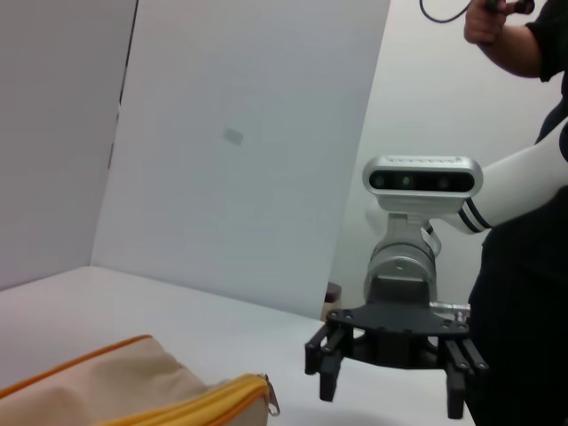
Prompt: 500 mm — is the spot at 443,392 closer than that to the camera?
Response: no

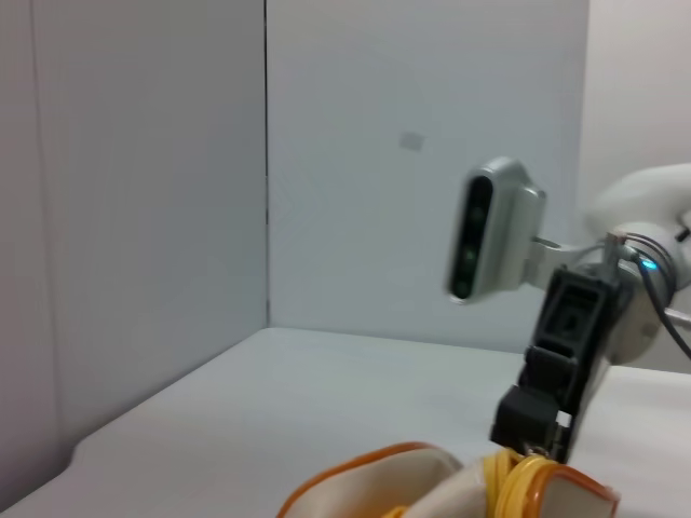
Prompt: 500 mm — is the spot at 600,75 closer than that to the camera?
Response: no

